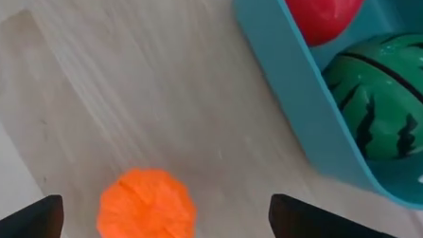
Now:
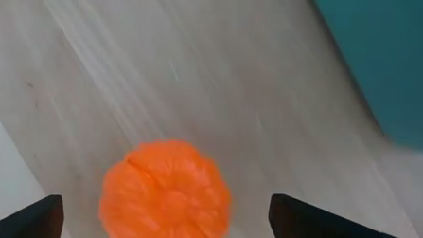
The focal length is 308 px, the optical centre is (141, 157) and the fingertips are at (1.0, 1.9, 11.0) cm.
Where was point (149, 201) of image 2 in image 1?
[136, 215]
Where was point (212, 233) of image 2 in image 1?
out of view
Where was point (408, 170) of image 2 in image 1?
[332, 193]
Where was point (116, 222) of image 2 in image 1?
[110, 230]
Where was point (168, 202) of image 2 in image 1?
[150, 216]
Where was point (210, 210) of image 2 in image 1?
[181, 222]
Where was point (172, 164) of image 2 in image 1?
[153, 187]
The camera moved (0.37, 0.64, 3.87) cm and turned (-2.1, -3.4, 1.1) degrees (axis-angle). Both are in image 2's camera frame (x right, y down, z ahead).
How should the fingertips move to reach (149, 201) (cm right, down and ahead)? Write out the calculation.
Match in image 1: (136, 215)
Lens distortion: small
With the camera's turn undone = (136, 215) rotated by (2.1, 3.4, -1.1) degrees = (155, 203)
Disparity in x = 155 - 149 = 6 px, too small to triangulate
Depth ≈ 10.8 cm
Right of the camera = (x - centre x) · depth / focal length = (149 - 141) · 10.8 / 308 = 0.3 cm
Down from the camera = (y - centre y) · depth / focal length = (201 - 157) · 10.8 / 308 = 1.5 cm
Offset = (right, down, depth) - fingertips = (0.3, 1.5, 10.8) - (1.0, 1.9, 11.0) = (-0.7, -0.4, -0.2) cm
If I closed now, would that point be between the fingertips? yes
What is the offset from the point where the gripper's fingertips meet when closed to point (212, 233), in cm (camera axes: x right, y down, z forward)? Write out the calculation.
Match in image 1: out of view, so can't triangulate
Depth ≈ 11.4 cm
Right of the camera = (x - centre x) · depth / focal length = (212 - 141) · 11.4 / 308 = 2.6 cm
Down from the camera = (y - centre y) · depth / focal length = (233 - 157) · 11.4 / 308 = 2.8 cm
Offset = (right, down, depth) - fingertips = (2.6, 2.8, 11.4) - (1.0, 1.9, 11.0) = (1.6, 0.9, 0.4) cm
If I closed now, would that point be between the fingertips? maybe
